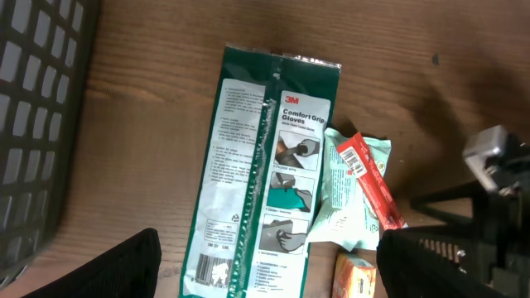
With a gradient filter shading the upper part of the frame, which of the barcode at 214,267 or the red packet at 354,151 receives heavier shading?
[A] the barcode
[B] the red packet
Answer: [B]
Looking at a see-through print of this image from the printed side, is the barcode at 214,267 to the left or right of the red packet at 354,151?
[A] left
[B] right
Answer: [A]
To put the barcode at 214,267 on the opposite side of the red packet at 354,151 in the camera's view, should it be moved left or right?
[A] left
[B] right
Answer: [B]
